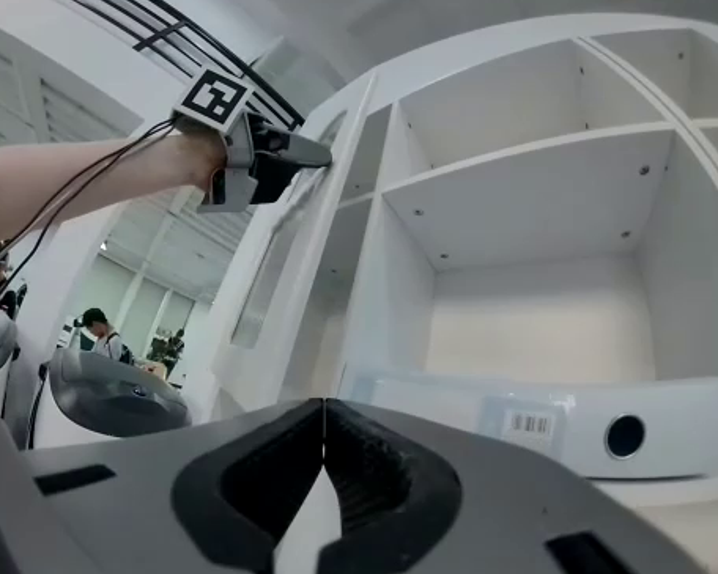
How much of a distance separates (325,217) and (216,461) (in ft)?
0.784

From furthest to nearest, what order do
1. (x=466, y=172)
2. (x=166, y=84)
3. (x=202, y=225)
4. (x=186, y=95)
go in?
1. (x=202, y=225)
2. (x=166, y=84)
3. (x=466, y=172)
4. (x=186, y=95)

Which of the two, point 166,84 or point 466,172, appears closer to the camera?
point 466,172

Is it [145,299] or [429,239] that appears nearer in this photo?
[429,239]

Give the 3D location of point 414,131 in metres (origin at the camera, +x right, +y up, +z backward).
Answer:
(0.142, 0.372, -0.508)

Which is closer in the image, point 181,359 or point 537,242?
point 537,242

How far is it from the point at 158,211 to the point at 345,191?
2.747 m

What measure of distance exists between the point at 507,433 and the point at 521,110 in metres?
0.610

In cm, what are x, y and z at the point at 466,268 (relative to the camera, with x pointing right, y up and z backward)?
(21.8, 3.7, -46.4)

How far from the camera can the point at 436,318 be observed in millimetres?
462

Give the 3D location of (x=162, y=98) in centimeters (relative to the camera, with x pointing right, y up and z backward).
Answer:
(-126.0, 126.3, -99.0)

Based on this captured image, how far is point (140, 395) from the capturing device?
0.499 metres

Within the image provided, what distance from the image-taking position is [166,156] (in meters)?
0.180

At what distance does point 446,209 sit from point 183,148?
1.145ft

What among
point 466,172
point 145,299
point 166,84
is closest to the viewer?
point 466,172

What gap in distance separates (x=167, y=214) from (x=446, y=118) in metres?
2.996

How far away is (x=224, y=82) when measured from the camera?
0.175 meters

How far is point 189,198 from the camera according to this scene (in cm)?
190.7

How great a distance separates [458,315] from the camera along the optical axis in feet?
1.439

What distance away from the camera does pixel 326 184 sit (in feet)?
0.900

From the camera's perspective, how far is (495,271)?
0.428m

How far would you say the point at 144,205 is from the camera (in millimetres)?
2059

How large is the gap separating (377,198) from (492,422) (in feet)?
0.974
